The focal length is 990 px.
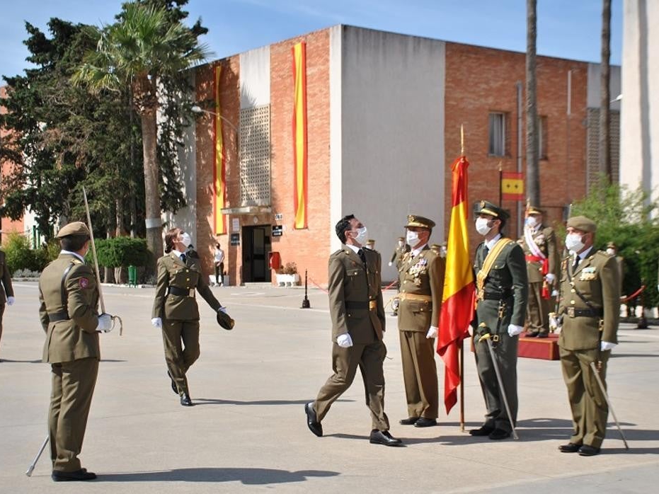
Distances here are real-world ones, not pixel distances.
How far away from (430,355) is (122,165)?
34.4m

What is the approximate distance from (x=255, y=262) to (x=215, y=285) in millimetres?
1890

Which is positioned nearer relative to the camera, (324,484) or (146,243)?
(324,484)

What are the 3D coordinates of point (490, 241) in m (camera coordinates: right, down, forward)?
(1.41, -0.05, 8.70)

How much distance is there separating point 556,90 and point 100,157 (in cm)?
1921

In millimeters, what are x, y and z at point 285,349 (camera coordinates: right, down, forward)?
(-695, 1620, 15699)

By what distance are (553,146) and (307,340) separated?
83.9 feet

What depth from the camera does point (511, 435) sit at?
27.6 feet

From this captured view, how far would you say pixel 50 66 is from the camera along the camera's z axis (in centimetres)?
4604

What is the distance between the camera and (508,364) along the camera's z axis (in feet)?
27.6

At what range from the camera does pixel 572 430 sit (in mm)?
8680

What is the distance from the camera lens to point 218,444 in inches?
320

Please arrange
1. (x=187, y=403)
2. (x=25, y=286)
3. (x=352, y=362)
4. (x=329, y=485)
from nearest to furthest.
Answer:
(x=329, y=485) < (x=352, y=362) < (x=187, y=403) < (x=25, y=286)

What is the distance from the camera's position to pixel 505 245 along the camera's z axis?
8.51 meters

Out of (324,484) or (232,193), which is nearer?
(324,484)

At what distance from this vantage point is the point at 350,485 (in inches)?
264

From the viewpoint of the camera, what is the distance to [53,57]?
150ft

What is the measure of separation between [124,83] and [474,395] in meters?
31.5

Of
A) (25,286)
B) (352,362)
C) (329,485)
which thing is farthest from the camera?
(25,286)

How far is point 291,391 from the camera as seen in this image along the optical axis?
1107 cm

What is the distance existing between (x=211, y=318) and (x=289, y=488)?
15.5 meters

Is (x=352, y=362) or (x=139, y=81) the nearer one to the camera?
(x=352, y=362)

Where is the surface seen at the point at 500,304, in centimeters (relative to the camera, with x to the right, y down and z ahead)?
(147, 50, 848)
